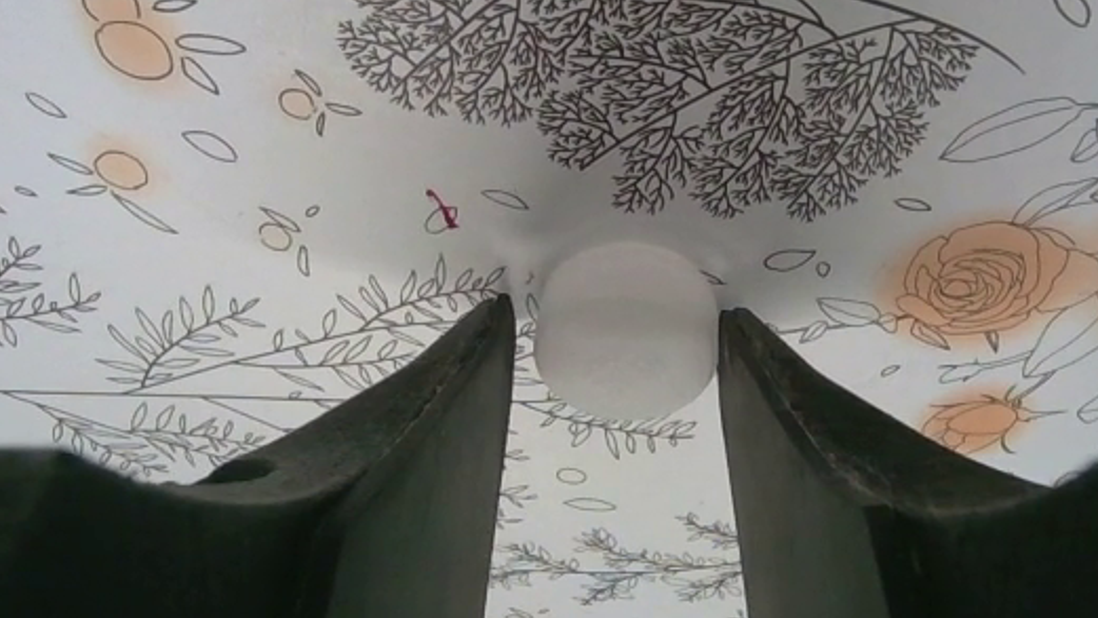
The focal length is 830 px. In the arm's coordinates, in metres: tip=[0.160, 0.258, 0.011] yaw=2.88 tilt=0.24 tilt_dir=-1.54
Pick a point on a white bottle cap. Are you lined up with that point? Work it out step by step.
White bottle cap: at (620, 332)
Spot straight below the gripper: (614, 320)
Gap right in the picture ≈ 0.002 m
Gap up in the picture ≈ 0.008 m
Picture right, in the arm's axes = (cos(yaw), sin(yaw)) = (cos(2.88), sin(2.88)) = (-0.966, 0.259)
Picture up, in the arm's axes = (-sin(yaw), cos(yaw)) = (-0.259, -0.966)
Move = gap right · picture right + gap up · picture up = 0.002 · (-0.966, 0.259) + 0.008 · (-0.259, -0.966) = (-0.004, -0.007) m
Goal = tip + move = (0.160, 0.258) + (-0.004, -0.007) = (0.156, 0.251) m
Distance to move = √((-0.004)² + (-0.007)²) = 0.008 m
Lined up (within 0.02 m)? 0.008 < 0.02, so yes
